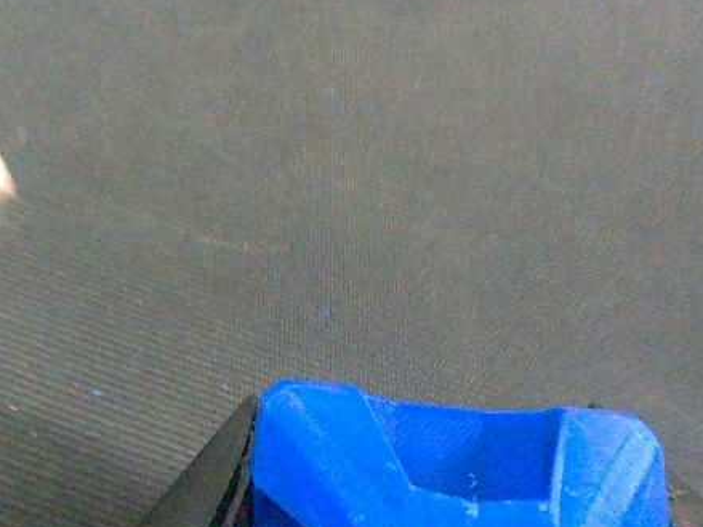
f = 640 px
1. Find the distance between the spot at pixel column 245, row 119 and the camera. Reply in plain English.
Depth: 26.2 centimetres.
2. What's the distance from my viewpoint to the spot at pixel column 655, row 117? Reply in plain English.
The camera is 29.2 centimetres from the spot at pixel column 655, row 117.
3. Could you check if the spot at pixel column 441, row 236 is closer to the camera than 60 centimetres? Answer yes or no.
Yes.
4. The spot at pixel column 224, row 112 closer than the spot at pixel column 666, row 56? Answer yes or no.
Yes.
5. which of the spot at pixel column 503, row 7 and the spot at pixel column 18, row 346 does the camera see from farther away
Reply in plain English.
The spot at pixel column 503, row 7 is more distant.
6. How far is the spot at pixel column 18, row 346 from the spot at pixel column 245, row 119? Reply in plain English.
Approximately 12.1 centimetres.
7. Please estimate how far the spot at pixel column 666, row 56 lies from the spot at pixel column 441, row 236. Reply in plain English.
I get 16.4 centimetres.
